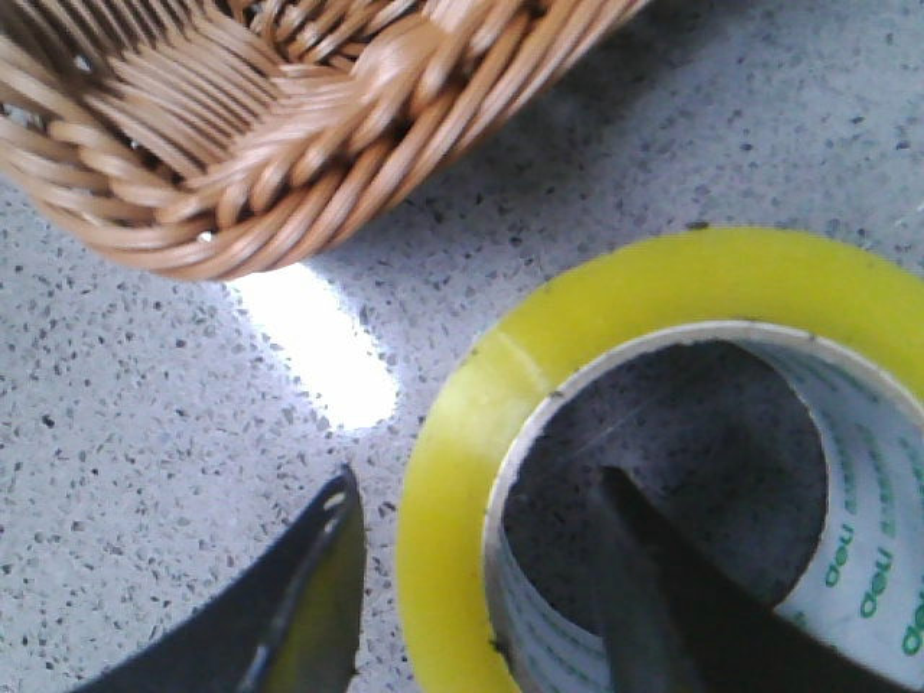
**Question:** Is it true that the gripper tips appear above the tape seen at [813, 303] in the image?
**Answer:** No.

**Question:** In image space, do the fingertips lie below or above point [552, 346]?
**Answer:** The fingertips appear below point [552, 346] in the image.

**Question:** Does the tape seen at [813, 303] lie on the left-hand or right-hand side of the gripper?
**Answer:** The tape seen at [813, 303]? right.

